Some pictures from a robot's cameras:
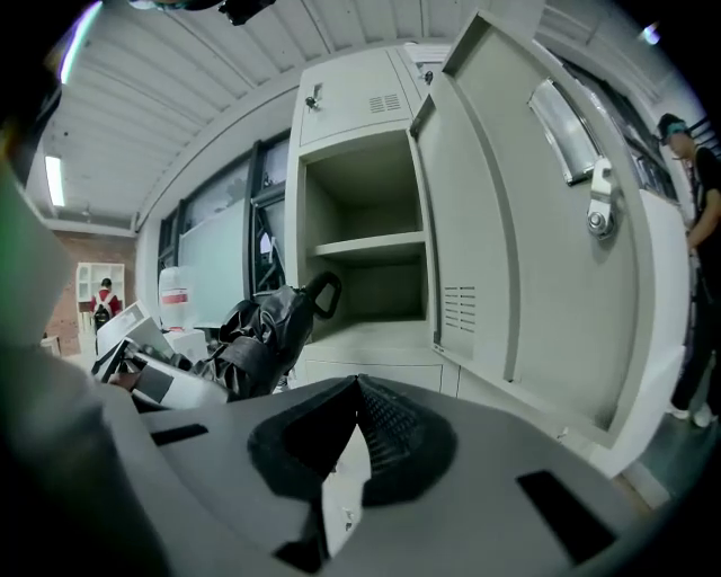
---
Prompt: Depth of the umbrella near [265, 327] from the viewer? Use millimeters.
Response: about 145mm

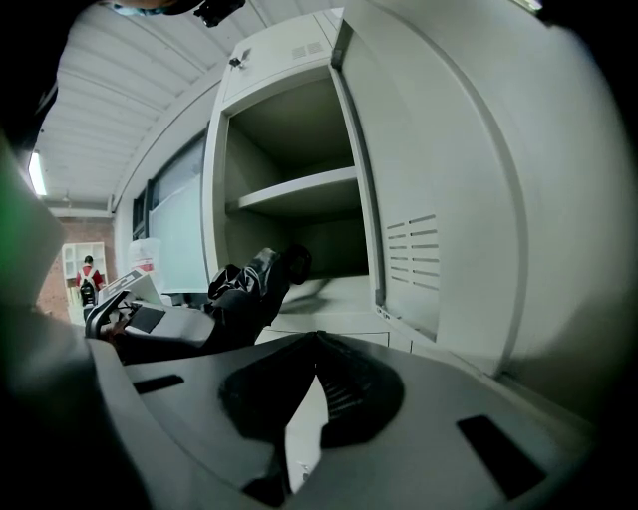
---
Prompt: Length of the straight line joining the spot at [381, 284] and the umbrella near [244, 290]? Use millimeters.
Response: about 150mm

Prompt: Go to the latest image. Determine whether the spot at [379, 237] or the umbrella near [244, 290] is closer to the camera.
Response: the umbrella near [244, 290]

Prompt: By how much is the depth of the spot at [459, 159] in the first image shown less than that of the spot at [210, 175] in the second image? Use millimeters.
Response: 52mm

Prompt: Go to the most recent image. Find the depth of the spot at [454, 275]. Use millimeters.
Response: about 74mm

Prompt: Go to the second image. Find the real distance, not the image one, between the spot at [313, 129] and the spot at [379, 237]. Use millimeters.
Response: about 373mm

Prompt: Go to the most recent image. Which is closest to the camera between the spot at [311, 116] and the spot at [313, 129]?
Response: the spot at [311, 116]

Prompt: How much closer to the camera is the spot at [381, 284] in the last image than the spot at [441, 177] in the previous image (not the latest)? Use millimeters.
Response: 50mm

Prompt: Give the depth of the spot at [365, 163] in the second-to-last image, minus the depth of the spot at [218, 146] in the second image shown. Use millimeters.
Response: 136mm

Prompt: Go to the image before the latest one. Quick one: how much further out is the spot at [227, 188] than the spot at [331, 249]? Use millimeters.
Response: about 1074mm

